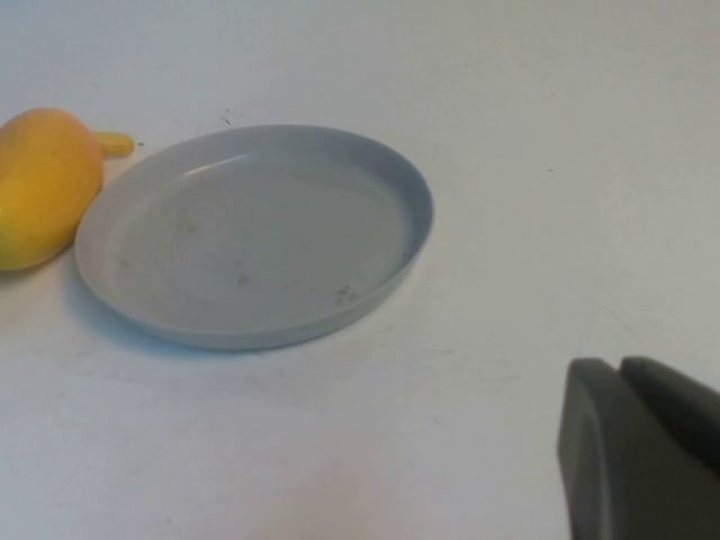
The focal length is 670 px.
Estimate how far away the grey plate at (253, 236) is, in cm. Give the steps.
Physical size ≈ 18.0 cm
Edges: (75, 237), (426, 237)
Apparent size = 426 - 75 = 351 px
Distance = focal length × physical size / apparent size = 670 × 18.0 / 351 = 34.4 cm
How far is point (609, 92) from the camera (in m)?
0.48
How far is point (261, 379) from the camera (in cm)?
29.4
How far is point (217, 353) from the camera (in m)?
0.31
